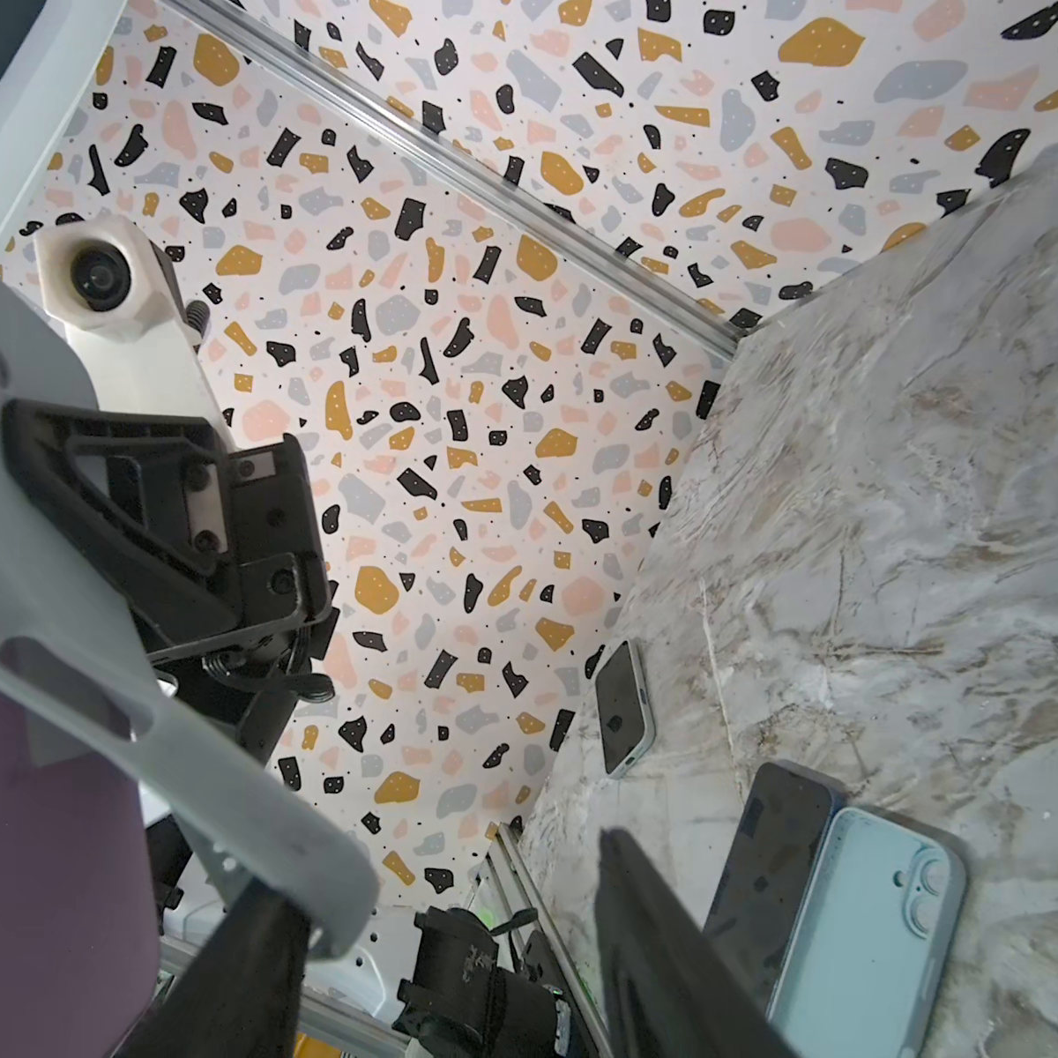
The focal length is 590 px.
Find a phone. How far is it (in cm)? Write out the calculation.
Position in the image: (793, 802)
Opposite edges: (724, 868), (802, 896)
Size in the image = √((802 − 724)² + (896 − 868)²) = 83 px
Real size ≈ 5.5 cm
Distance from the camera = focal length × real size / size in the image = 590 × 5.5 / 83 = 39.1 cm
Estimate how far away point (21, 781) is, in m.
0.09
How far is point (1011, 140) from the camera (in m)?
0.49
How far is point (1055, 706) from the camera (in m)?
0.29
